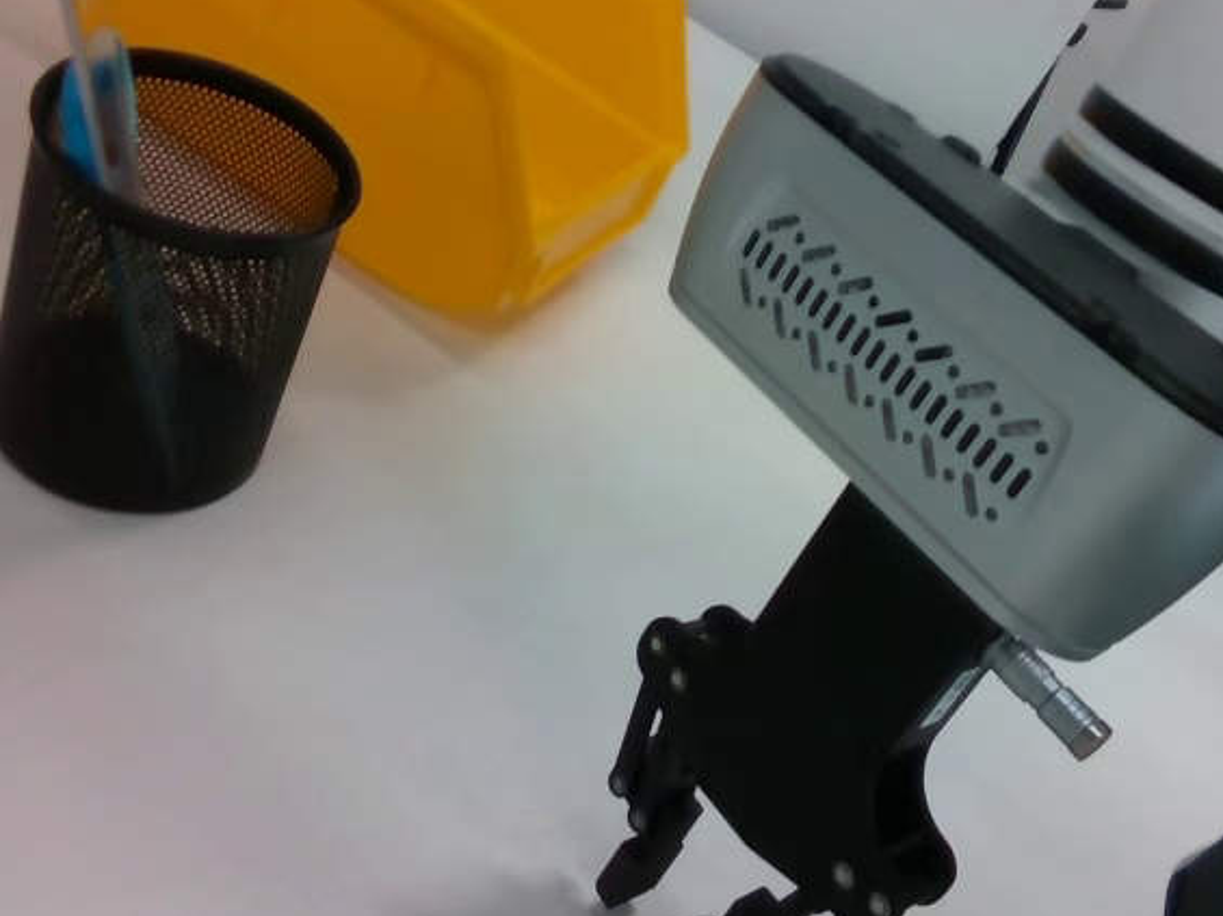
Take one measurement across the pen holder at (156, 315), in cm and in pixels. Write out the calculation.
True size ≈ 12.8 cm
Edge pixels: (143, 509), (207, 61)
Size in pixels = sqrt((207 - 143)^2 + (509 - 61)^2) = 453 px
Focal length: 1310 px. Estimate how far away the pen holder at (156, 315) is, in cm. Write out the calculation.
Distance = focal length * true size / size in pixels = 1310 * 12.8 / 453 = 37.0 cm
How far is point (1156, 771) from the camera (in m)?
0.498
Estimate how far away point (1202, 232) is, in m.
0.193
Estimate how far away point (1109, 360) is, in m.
0.134
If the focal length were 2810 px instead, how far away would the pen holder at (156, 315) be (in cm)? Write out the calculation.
Distance = focal length * true size / size in pixels = 2810 * 12.8 / 453 = 79.4 cm
